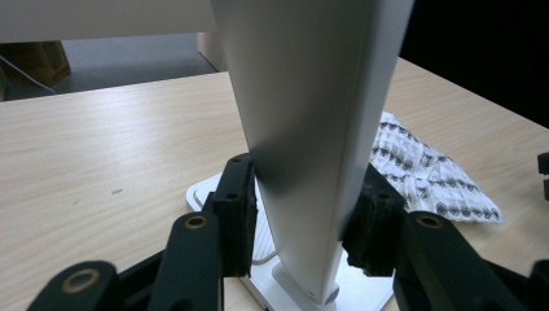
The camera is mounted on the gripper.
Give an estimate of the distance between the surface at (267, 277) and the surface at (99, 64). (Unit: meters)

~2.125 meters.

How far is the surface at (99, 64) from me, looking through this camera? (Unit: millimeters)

~1844 millimeters.

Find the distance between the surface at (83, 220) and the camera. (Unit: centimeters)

~23.3 centimeters.

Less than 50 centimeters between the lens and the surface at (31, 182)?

Yes.

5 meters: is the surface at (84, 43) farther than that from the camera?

No.

